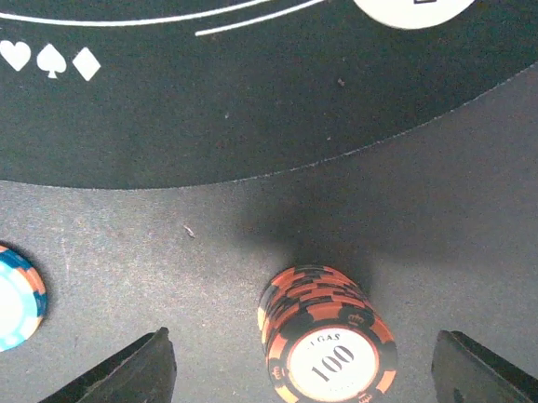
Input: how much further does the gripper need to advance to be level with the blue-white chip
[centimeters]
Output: 3.1 cm.
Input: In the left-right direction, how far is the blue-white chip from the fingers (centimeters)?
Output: Left: 10.0 cm.
